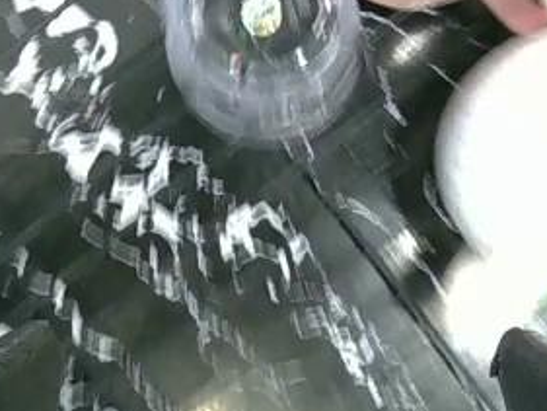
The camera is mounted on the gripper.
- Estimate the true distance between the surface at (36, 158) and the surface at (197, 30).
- 15.0 cm
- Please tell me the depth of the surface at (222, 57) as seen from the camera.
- 25.7 cm
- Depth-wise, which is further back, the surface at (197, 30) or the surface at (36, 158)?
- the surface at (36, 158)
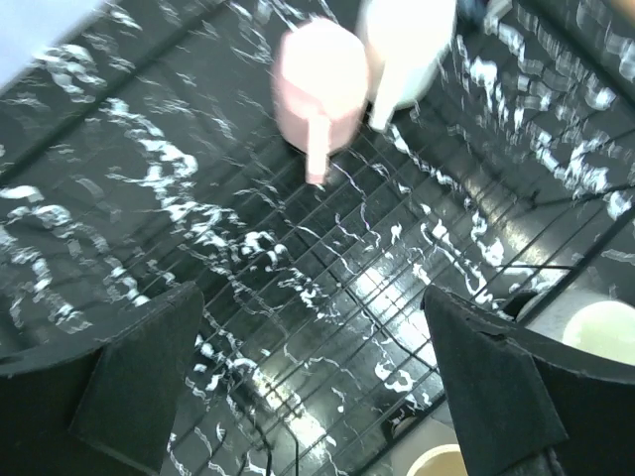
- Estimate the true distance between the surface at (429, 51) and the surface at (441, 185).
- 14.7 cm
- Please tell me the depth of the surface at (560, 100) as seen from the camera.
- 43.0 cm
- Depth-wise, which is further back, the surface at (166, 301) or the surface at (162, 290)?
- the surface at (162, 290)
